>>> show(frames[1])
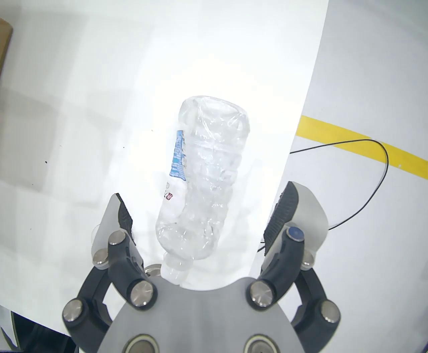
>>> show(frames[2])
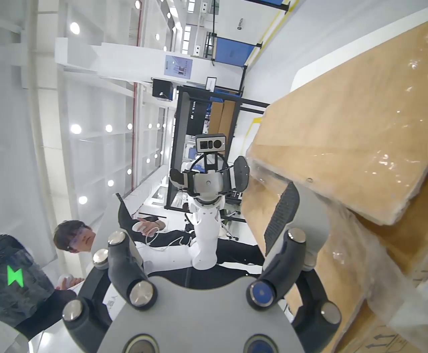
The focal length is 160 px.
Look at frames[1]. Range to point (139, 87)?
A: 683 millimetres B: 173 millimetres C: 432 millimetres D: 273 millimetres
B
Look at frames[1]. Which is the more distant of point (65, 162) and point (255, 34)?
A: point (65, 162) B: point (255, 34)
A
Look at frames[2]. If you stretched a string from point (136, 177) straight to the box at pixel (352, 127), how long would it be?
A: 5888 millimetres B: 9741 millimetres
A
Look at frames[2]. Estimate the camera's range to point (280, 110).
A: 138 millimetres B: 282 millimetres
B
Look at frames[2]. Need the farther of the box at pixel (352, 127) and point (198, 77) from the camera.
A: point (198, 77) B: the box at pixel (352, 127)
A
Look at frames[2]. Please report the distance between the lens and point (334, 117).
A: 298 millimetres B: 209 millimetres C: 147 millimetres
C
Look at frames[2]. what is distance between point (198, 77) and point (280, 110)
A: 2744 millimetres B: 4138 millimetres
B
